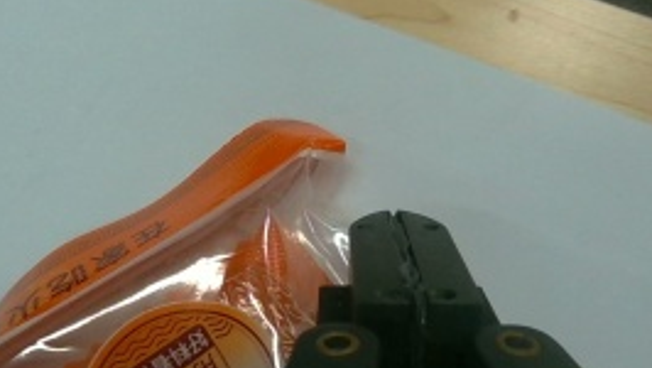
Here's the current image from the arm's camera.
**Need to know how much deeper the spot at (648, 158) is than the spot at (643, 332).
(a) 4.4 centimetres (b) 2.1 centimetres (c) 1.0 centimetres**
(b)

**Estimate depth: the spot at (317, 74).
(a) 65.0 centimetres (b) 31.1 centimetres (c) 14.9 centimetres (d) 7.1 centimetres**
(c)

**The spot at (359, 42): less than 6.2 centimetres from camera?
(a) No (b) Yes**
(a)

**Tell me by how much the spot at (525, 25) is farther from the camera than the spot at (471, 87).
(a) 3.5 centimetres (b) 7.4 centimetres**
(a)

